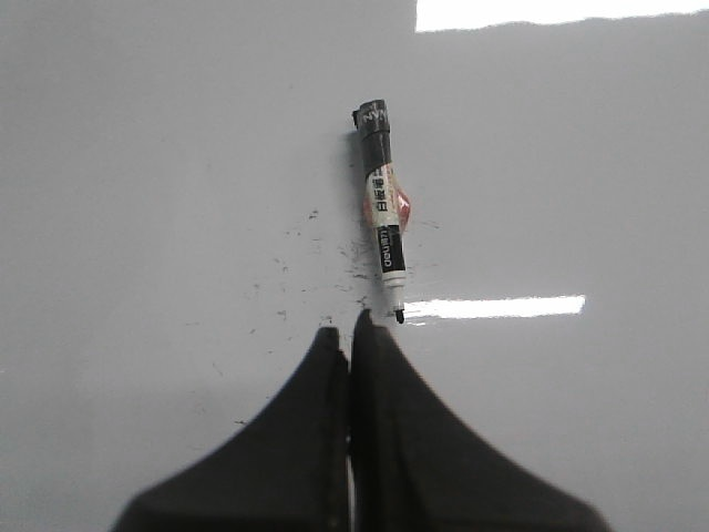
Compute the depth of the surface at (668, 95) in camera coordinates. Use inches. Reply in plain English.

I'd estimate 14.3 inches.

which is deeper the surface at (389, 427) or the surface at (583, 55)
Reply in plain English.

Farther: the surface at (583, 55)

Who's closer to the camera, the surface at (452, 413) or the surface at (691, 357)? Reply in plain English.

That's the surface at (452, 413).

